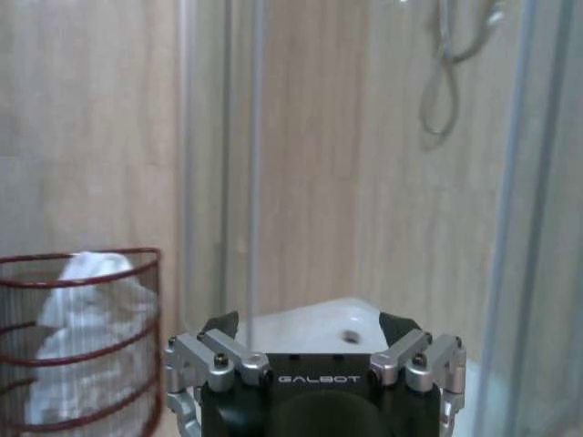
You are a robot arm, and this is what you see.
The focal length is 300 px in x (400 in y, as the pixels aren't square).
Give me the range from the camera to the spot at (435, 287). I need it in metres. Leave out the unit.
1.139

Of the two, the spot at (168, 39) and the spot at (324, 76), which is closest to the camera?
spot at (168, 39)

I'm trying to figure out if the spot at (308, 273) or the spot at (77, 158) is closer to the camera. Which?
spot at (77, 158)

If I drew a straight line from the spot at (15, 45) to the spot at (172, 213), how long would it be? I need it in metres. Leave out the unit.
0.506

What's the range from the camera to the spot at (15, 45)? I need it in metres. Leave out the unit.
0.779

